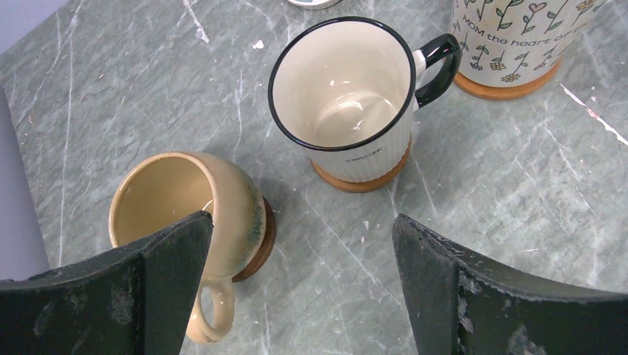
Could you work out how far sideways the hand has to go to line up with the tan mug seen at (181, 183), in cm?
left by 10.1 cm

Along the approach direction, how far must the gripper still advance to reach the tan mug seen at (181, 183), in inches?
3.1 in

